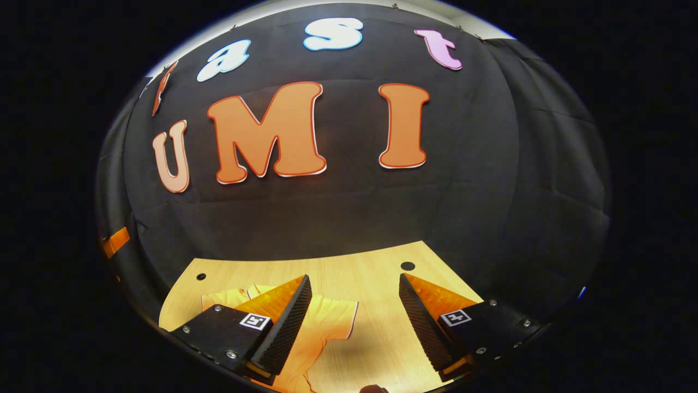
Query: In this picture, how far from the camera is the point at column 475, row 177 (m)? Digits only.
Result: 0.539
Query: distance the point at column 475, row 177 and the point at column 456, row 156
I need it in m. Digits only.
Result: 0.127
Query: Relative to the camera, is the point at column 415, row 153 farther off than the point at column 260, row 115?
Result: Yes.
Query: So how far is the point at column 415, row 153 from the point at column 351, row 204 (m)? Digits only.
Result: 0.271
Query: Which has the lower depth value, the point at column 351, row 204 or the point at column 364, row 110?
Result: point at column 364, row 110
